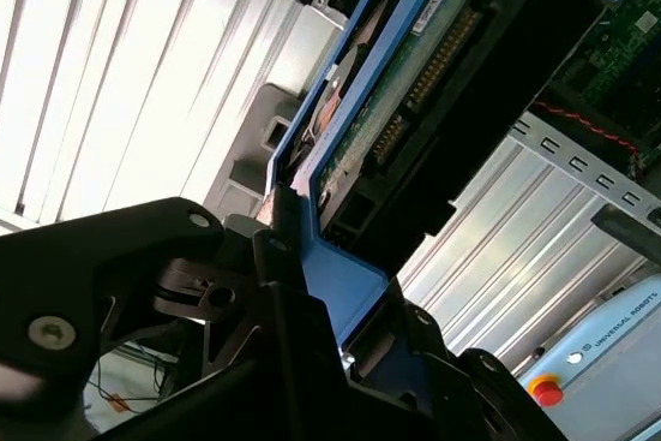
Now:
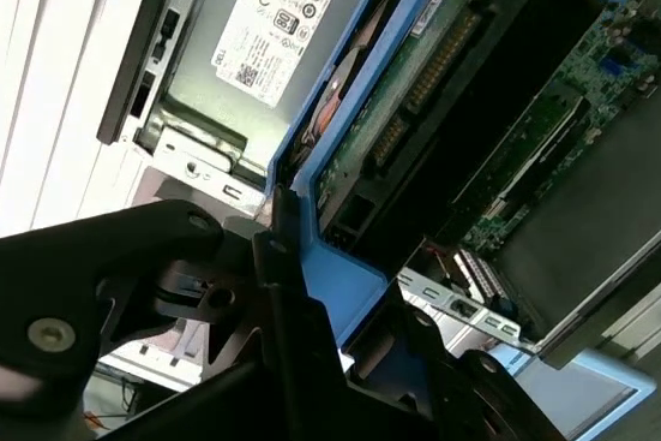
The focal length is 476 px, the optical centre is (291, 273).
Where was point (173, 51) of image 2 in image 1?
out of view
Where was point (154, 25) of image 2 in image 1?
out of view
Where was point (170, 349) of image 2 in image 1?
hidden
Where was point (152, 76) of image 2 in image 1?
out of view
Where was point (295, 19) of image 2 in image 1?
out of view
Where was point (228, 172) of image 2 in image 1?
hidden
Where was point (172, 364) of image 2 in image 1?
hidden
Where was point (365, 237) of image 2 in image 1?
moved
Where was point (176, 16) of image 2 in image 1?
out of view
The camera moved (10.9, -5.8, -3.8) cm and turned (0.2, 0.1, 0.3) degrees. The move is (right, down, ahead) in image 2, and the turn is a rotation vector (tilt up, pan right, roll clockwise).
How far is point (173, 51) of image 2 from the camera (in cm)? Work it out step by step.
In image 1: out of view, so can't triangulate
Estimated depth ≈ 24.8 cm
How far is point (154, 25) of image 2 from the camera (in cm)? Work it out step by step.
In image 1: out of view, so can't triangulate
Estimated depth ≈ 23.8 cm
